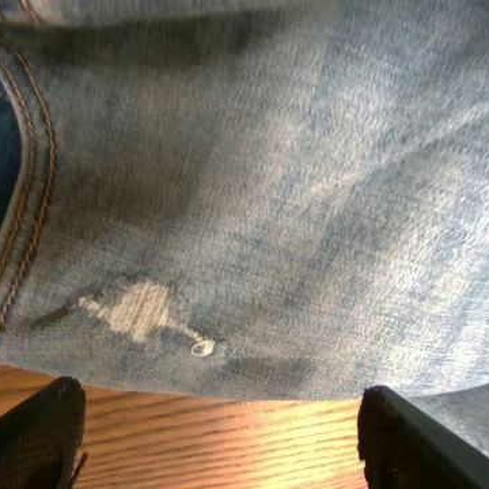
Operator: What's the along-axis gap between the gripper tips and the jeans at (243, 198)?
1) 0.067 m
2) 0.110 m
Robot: 1)
